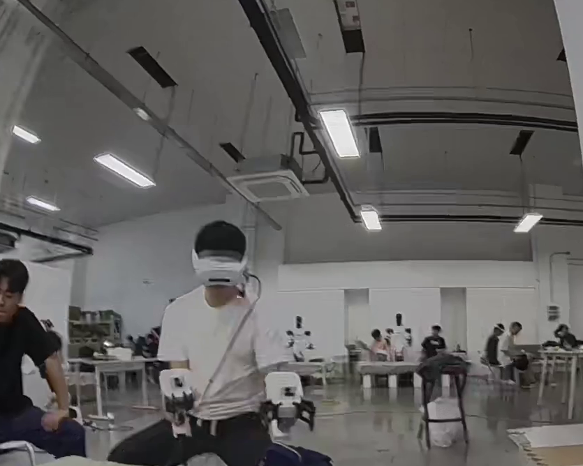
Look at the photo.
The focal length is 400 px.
Looking through the camera, pixel (x=351, y=79) is about 6.37 m away.
Between pixel (x=274, y=181) and pixel (x=198, y=404), the distance is 4.98 m.
From the lens, pixel (x=213, y=428) is about 1.32 m away.
The range from the camera to pixel (x=274, y=181) is 6.13 m.
The 3D distance between pixel (x=214, y=379) and pixel (x=351, y=79) comes to 5.96 m.
